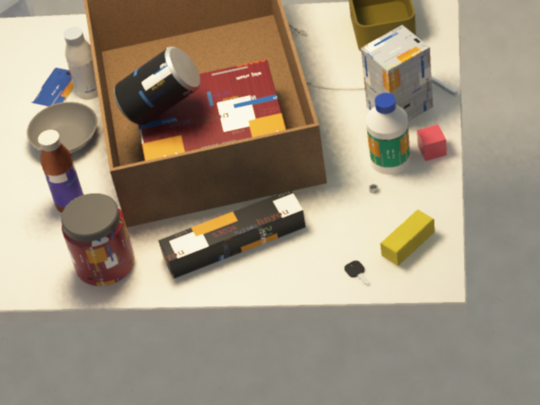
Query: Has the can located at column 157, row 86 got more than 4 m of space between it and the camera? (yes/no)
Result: No
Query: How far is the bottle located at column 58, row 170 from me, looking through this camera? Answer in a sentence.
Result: The bottle located at column 58, row 170 lies at roughly 2.05 m from the camera.
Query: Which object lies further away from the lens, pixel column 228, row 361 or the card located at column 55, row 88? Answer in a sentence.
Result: Of pixel column 228, row 361 and the card located at column 55, row 88, the one sitting further away is pixel column 228, row 361.
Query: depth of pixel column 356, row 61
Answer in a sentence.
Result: The range from the camera to pixel column 356, row 61 is 2.26 m.
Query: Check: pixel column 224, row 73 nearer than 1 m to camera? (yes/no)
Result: No
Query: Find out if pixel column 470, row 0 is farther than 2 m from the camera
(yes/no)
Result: Yes
